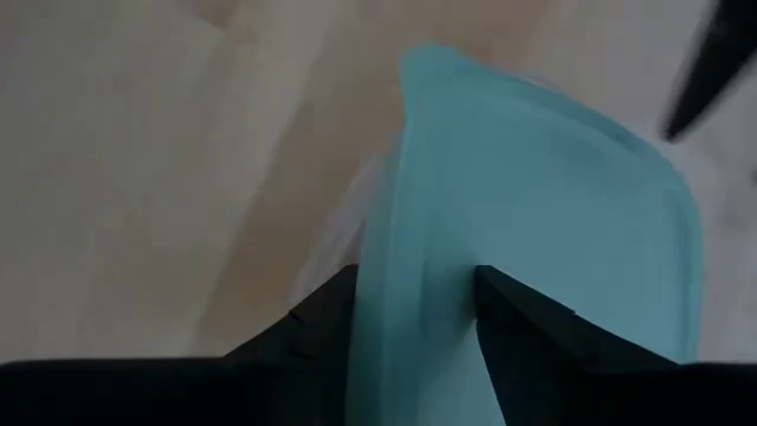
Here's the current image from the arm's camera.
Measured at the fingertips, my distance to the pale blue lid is 0.047 meters.
